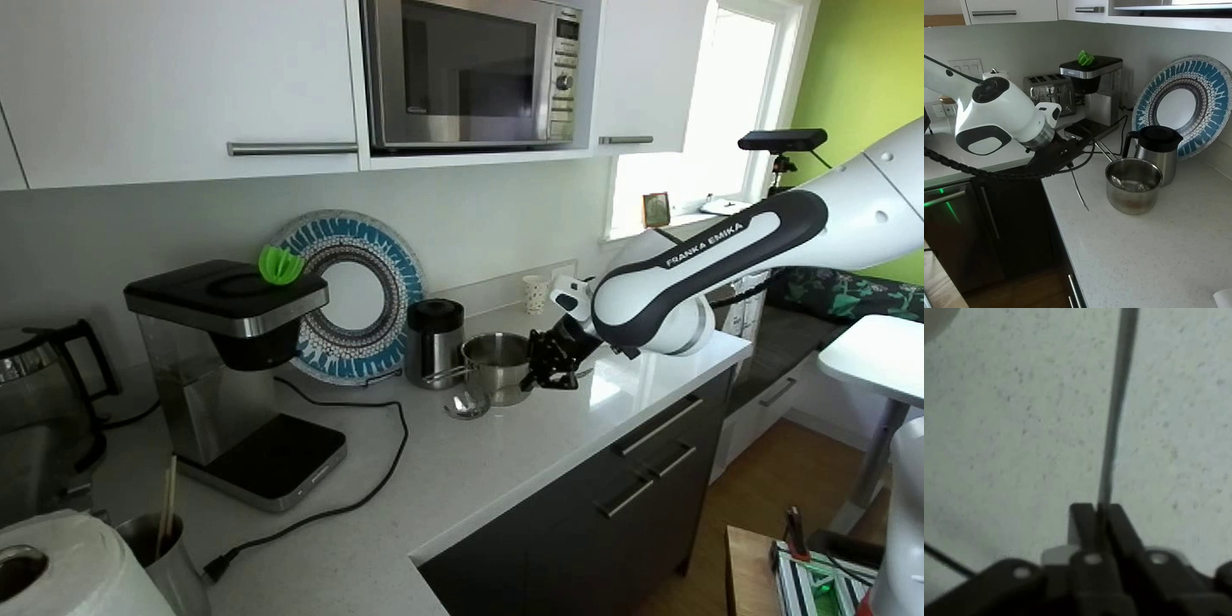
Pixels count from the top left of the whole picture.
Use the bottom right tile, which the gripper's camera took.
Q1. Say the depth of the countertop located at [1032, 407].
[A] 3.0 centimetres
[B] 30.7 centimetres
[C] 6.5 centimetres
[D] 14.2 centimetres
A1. B

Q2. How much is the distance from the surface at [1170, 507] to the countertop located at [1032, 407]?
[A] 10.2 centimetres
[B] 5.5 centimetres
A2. A

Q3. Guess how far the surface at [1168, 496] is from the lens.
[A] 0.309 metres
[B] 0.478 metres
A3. A

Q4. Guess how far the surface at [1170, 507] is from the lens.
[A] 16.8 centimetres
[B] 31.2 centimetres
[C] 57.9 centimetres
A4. B

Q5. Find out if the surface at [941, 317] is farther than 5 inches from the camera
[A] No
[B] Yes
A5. B

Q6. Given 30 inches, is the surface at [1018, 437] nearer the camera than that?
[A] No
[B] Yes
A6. B

